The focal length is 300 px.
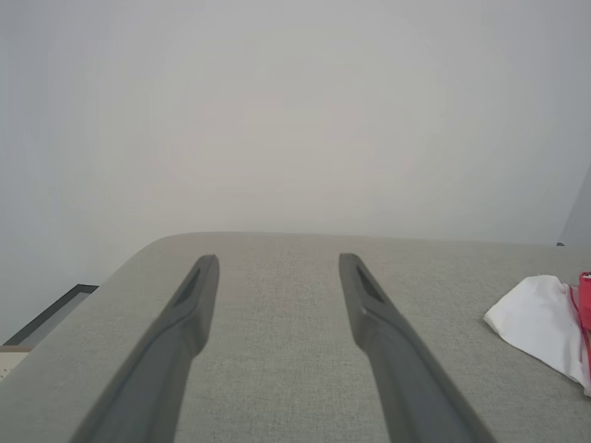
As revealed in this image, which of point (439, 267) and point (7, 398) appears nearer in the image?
point (7, 398)

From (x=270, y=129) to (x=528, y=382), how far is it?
0.601 m

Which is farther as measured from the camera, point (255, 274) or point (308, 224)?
point (308, 224)

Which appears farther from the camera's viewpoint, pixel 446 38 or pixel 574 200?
pixel 574 200

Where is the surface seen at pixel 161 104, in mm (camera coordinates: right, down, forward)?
(-308, -269, 673)

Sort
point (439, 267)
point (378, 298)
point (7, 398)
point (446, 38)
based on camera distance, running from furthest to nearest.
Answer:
1. point (446, 38)
2. point (439, 267)
3. point (7, 398)
4. point (378, 298)

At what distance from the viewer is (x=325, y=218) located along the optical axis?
768 mm

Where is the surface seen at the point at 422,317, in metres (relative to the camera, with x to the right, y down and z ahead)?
(0.133, 0.102, 0.327)

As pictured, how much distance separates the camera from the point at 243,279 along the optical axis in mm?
397

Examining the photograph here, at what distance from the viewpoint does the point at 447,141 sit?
669 mm

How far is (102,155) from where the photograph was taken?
2.449ft

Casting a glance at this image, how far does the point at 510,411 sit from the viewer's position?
23.9 cm

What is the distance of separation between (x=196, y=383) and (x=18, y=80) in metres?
0.864

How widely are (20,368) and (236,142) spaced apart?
0.553 metres

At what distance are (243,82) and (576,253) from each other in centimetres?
66.9

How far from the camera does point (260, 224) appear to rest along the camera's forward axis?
79.1 centimetres

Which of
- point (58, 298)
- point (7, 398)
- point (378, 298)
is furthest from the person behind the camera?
point (58, 298)

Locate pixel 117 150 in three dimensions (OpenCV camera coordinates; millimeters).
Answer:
(-451, -179, 737)

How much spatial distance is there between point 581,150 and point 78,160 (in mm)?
1202

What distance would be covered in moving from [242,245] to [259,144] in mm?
306

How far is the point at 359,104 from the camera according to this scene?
64.5 centimetres

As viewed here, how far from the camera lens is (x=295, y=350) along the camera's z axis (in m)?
0.291

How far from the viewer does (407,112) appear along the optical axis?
648 millimetres
